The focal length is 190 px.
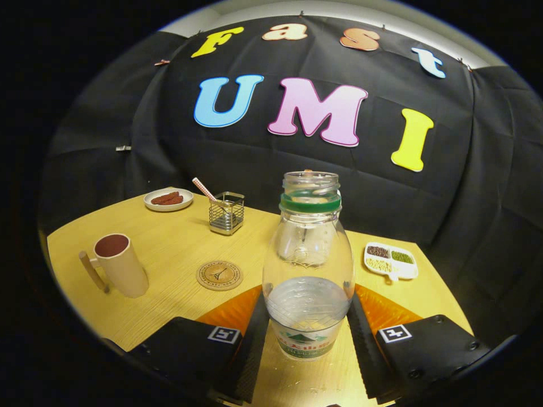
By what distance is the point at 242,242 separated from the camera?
0.45 meters

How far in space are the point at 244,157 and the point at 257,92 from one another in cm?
32.7

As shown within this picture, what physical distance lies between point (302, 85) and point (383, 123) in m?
0.36

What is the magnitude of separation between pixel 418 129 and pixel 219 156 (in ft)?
2.73

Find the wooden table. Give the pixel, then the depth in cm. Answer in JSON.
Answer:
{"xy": [169, 248], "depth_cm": 37.6}

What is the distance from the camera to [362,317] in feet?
0.25

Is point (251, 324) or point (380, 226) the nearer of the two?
point (251, 324)

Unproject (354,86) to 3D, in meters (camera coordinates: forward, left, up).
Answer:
(0.534, -0.288, 0.536)

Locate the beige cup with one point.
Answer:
(119, 266)

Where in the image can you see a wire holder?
(226,212)

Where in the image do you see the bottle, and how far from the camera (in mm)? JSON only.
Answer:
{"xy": [308, 266], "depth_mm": 91}

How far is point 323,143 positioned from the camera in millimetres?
630

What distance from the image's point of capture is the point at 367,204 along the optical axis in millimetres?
643

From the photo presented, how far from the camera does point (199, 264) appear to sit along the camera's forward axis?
13.23 inches

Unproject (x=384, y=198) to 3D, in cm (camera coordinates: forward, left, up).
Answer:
(61.9, -43.0, 2.6)

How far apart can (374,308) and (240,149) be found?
0.74 meters

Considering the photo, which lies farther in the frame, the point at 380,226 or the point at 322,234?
the point at 380,226

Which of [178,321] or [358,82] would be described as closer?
[178,321]

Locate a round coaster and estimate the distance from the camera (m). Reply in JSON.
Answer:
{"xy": [219, 276], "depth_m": 0.306}

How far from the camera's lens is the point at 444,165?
0.50 m

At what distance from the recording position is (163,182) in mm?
928

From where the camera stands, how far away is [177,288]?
0.837ft
